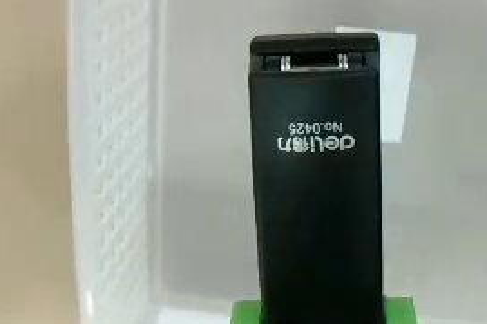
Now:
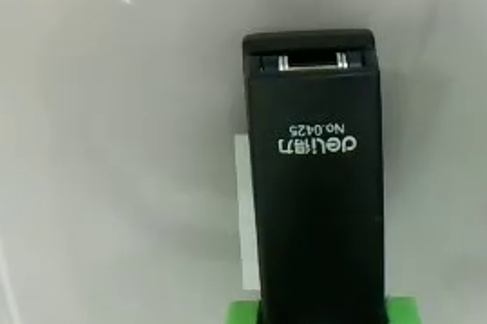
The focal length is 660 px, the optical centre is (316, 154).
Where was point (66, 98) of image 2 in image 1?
out of view
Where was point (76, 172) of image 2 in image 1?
[228, 39]
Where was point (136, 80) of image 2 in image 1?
out of view
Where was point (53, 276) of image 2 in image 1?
[193, 111]
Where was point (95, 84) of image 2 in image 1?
out of view
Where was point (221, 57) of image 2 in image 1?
out of view
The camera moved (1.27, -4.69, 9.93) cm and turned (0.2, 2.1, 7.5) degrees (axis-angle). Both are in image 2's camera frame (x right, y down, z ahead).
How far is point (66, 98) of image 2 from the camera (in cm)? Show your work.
In image 1: out of view, so can't triangulate
Estimated depth ≈ 16.7 cm
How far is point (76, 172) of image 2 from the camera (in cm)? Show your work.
In image 1: (228, 39)
Lens distortion: too large to triangulate
Estimated depth ≈ 17.5 cm
